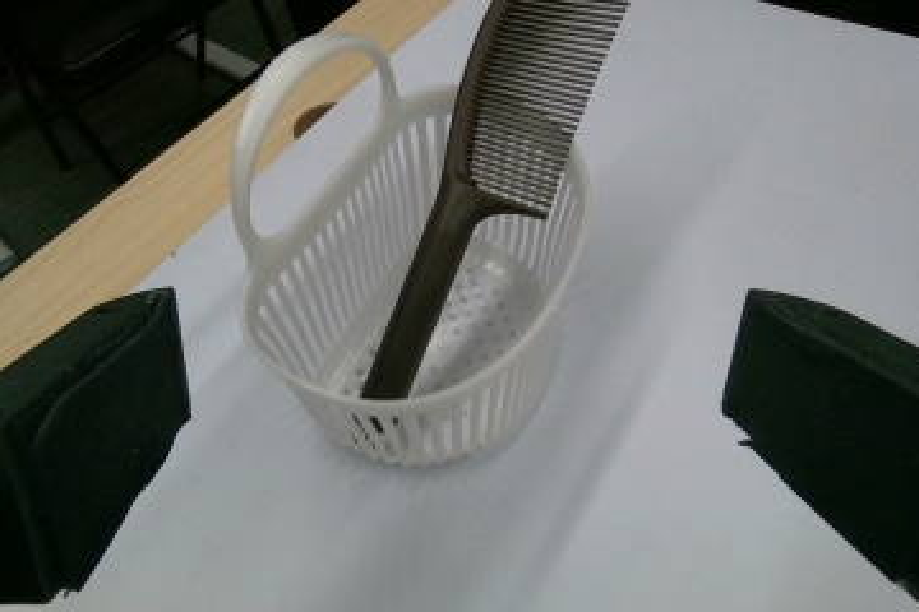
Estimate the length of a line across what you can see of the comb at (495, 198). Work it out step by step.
Physical size ≈ 4.1 cm
Endpoints: (442, 178), (544, 217)
Size in the image = √((544 - 442)² + (217 - 178)²) = 109 px
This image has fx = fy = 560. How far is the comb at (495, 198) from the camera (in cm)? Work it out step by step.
Distance = focal length × physical size / size in the image = 560 × 4.1 / 109 = 21.1 cm
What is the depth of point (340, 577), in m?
0.215
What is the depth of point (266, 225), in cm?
31.9
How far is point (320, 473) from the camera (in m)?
0.238
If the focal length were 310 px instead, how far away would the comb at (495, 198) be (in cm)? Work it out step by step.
Distance = focal length × physical size / size in the image = 310 × 4.1 / 109 = 11.7 cm
